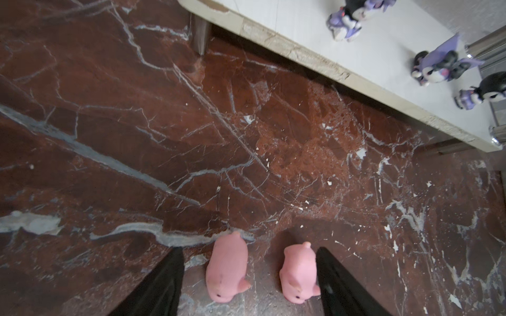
Is the horizontal gap from the black-and-purple figurine at (343, 23) to the left edge bigger than half the image width?
Answer: yes
Which direction, right or left as seen by the camera, moves the pink pig at (225, 273) horizontally farther from the black-and-purple figurine at (343, 23)?
Answer: left
If a horizontal line swept down the image from its top edge, which would it touch first, the black-and-purple figurine at (343, 23) or the pink pig at (225, 273)?
Answer: the black-and-purple figurine
